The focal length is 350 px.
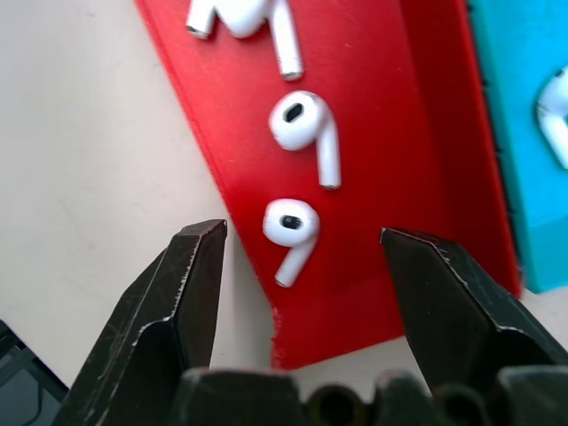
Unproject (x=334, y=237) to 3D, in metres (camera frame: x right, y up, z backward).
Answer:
(0.017, -0.008, -0.109)

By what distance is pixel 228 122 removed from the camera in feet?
0.34

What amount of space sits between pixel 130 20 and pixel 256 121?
0.05 m

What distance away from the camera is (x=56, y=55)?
0.10 m

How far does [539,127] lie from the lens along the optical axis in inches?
3.69

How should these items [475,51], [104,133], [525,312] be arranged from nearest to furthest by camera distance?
1. [525,312]
2. [475,51]
3. [104,133]

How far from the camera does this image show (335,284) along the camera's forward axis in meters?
0.11

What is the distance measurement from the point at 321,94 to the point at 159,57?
0.162 ft

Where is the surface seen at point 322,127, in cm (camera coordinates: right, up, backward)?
(1.2, 2.4, -9.8)

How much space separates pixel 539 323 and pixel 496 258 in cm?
3.1

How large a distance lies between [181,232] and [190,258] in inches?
0.90

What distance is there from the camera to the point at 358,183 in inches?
4.13

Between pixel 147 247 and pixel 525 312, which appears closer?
pixel 525 312

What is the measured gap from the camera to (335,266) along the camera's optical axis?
0.360 feet

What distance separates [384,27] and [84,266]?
4.76 inches

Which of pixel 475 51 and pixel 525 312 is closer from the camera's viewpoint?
pixel 525 312

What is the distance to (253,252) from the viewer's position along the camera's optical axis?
112 mm

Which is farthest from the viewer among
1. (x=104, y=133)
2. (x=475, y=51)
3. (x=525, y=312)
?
(x=104, y=133)

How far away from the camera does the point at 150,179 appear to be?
111 millimetres

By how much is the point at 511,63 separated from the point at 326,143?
51 millimetres

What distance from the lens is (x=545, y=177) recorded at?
0.10 meters

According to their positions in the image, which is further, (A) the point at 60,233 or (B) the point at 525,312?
(A) the point at 60,233

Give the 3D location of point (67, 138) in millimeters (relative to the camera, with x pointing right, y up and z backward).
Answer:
(-67, 23, -110)
